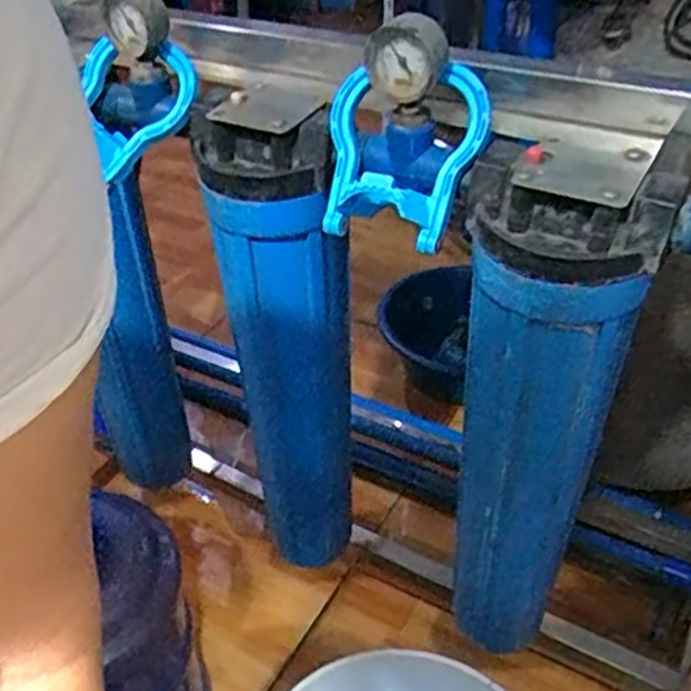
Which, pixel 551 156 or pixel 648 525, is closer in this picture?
pixel 551 156

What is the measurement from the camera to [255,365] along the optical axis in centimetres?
74.7

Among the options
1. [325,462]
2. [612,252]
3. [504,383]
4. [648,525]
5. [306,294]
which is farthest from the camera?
[648,525]

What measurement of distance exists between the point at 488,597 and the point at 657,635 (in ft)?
1.629

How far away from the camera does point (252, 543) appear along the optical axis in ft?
4.149

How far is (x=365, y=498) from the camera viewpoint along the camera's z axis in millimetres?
1375

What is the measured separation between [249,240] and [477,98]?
21.2cm

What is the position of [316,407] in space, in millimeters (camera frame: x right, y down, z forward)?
(-29, 61, 753)

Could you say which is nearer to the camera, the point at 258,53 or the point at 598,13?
the point at 258,53

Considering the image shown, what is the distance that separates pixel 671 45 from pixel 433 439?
0.611m

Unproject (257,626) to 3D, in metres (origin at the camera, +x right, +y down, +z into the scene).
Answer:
(-0.134, 0.426, 1.149)

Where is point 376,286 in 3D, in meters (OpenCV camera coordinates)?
(0.072, -0.137, 1.794)

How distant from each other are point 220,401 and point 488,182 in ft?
2.931

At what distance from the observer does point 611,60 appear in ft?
2.869

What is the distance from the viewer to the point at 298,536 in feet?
2.926

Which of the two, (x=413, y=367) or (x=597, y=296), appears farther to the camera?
(x=413, y=367)

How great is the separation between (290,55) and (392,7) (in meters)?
1.771

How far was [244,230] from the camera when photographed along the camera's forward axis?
0.622 meters

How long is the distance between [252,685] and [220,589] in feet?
0.553

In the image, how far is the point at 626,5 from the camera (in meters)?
0.980

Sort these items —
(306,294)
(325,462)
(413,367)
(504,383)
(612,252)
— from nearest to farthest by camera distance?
1. (612,252)
2. (504,383)
3. (306,294)
4. (325,462)
5. (413,367)

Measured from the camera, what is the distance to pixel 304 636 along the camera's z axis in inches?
44.84

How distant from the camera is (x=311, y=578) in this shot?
3.972 feet
